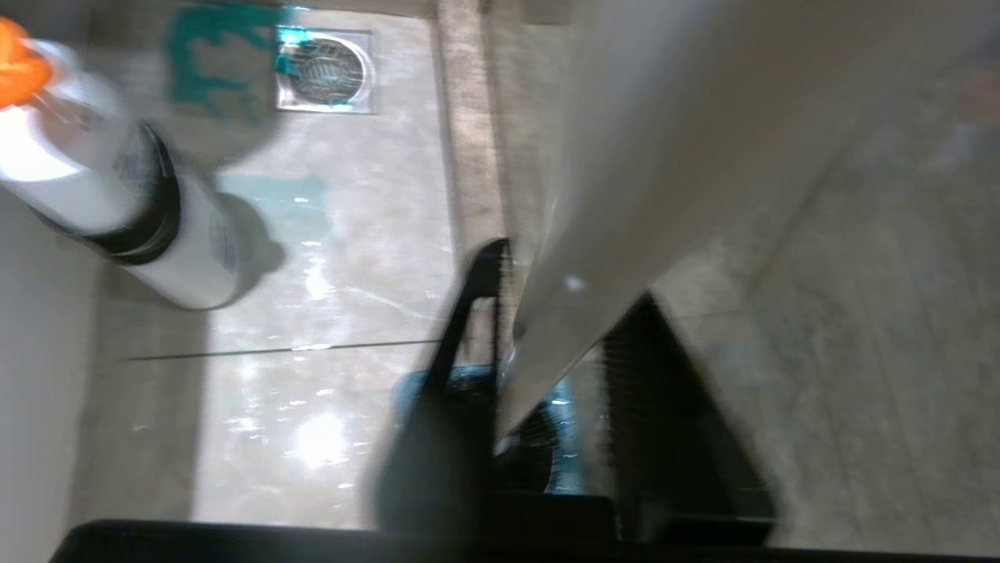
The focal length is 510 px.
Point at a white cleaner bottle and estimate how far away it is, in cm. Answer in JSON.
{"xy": [91, 169], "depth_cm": 23.3}
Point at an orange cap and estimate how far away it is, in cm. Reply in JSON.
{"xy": [26, 71], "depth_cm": 18.7}
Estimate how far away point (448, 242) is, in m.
0.502
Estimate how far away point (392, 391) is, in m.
0.447
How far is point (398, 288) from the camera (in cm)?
47.5
